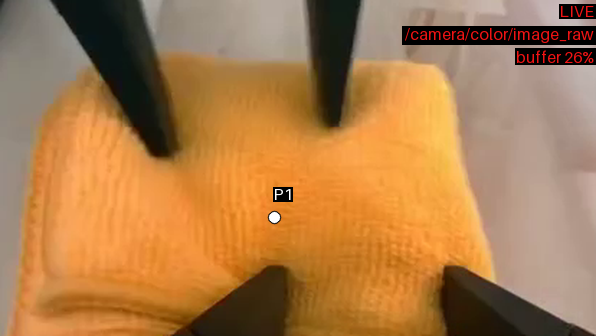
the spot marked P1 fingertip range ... 1.1in.
